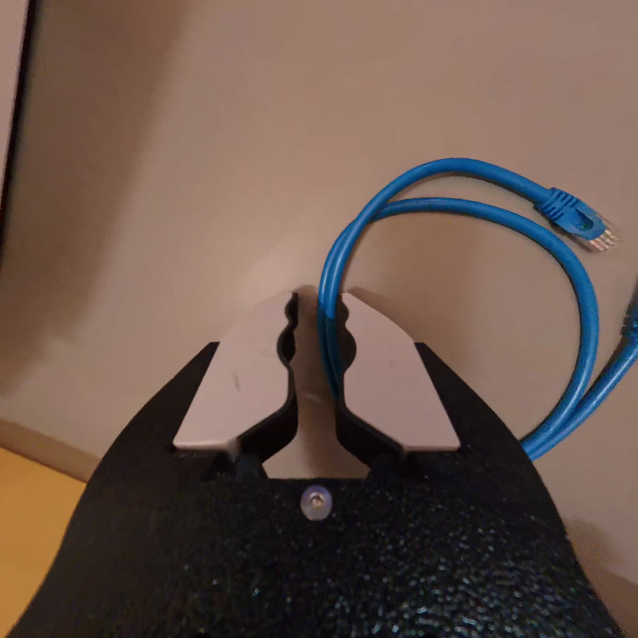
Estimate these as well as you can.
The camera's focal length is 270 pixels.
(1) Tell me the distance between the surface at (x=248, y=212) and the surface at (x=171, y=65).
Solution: 76 millimetres.
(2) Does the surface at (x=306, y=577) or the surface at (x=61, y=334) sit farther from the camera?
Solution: The surface at (x=61, y=334).
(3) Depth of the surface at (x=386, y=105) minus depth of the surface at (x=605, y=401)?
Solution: -22 millimetres.
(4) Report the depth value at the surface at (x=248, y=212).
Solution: 141 millimetres.
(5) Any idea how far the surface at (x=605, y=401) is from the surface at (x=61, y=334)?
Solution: 317 millimetres.
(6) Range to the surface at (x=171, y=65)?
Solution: 129 millimetres.
